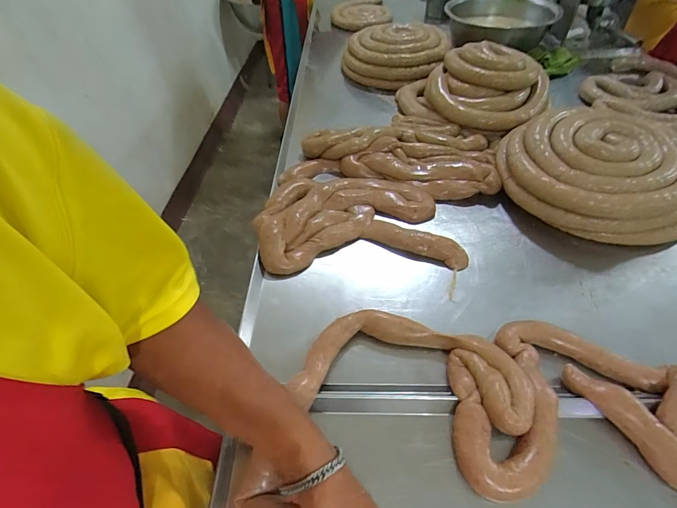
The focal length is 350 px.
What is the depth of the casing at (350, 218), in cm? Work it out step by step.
Opposite edges: (259, 258), (466, 252)
True size ≈ 36.9 cm
Size in pixels = √((466 - 259)² + (258 - 252)²) = 207 px
Depth = focal length · true size / size in pixels = 350 · 36.9 / 207 = 62.4 cm
